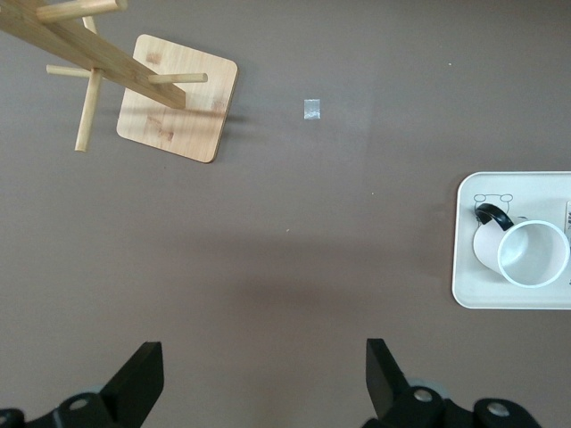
Can you tell how far the small scrap at x=311, y=108 is from the camera? Reply in plain English. -> The small scrap at x=311, y=108 sits about 0.531 meters away.
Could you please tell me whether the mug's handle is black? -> Yes, the mug has a black handle.
Please estimate how far the cup at x=532, y=254 lies from the small scrap at x=311, y=108. Reply in plain English. -> Close to 0.417 meters.
Depth estimate for the surface at x=327, y=58, please. Reply in plain English. -> Roughly 0.520 meters.
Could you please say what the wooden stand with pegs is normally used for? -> It is normally used for hanging mugs or cups.
Tell me how far into the scene the surface at x=505, y=85 sits, measured from the camera. Reply in plain English. -> Estimated at 0.513 meters.
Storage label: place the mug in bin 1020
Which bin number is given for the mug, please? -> Bin 1020.
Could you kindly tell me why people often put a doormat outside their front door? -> People use a doormat to wipe dirt off their shoes before going inside.
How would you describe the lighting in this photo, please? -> Dim, soft and fairly even.
